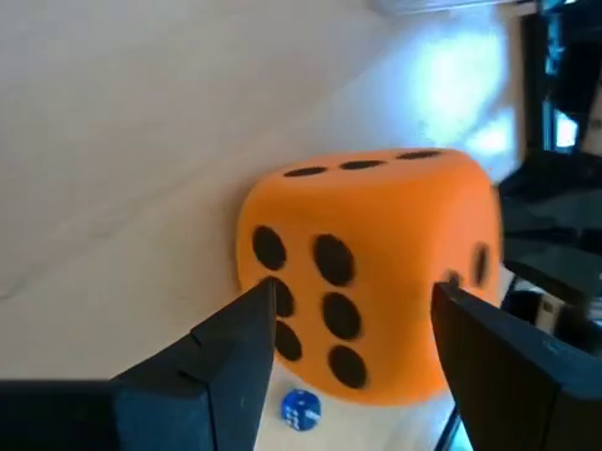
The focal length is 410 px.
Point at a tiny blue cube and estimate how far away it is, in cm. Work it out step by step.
Position in the image: (301, 401)
Opposite edges: (281, 410), (320, 410)
Apparent size = 320 - 281 = 39 px
Real size ≈ 2.2 cm
Distance from the camera = focal length * real size / apparent size = 410 * 2.2 / 39 = 23.1 cm
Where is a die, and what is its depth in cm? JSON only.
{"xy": [371, 224], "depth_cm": 12.9}
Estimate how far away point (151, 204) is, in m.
0.150
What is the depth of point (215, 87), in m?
0.162
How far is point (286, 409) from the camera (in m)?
0.219
